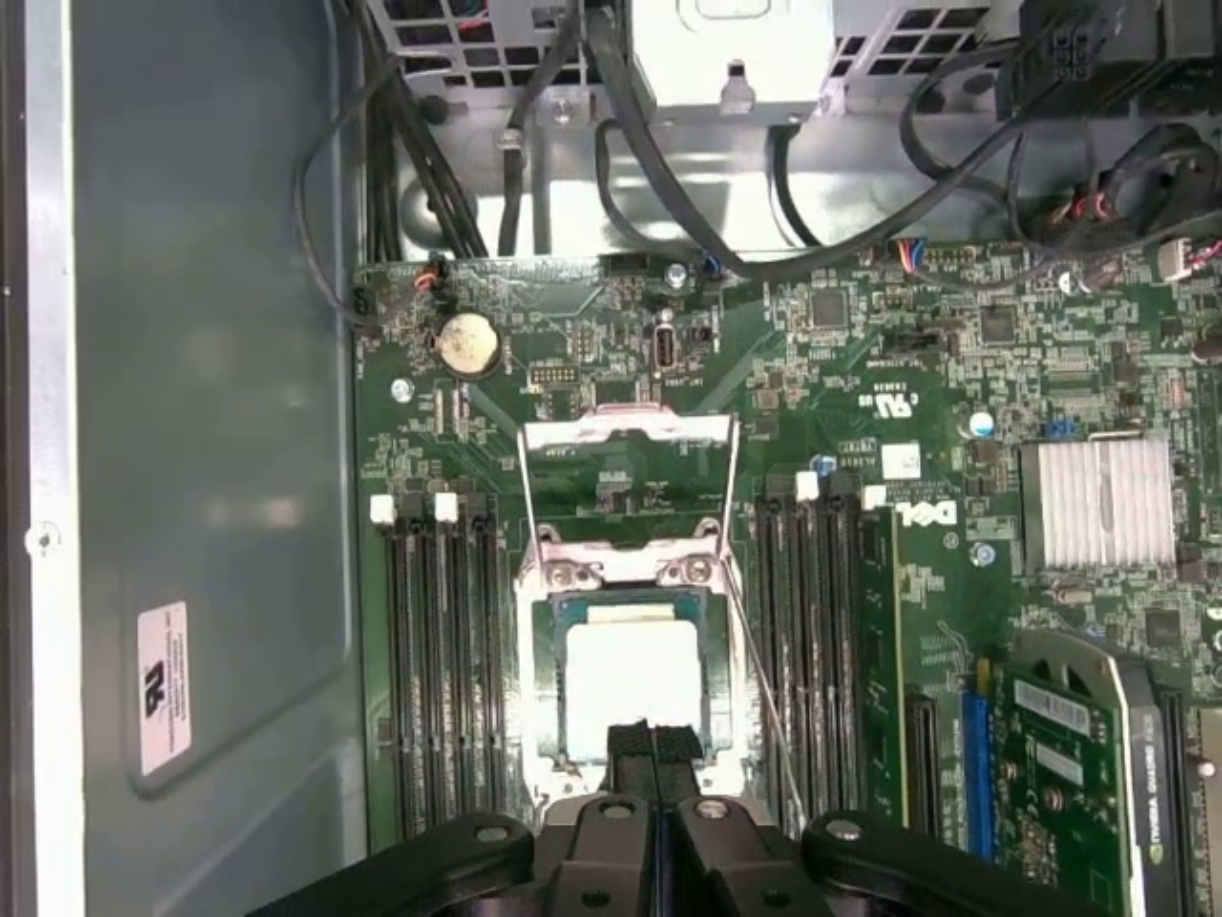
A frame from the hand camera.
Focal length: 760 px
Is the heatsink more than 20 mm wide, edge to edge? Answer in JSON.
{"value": true}
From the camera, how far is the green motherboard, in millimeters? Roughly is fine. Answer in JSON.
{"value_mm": 257}
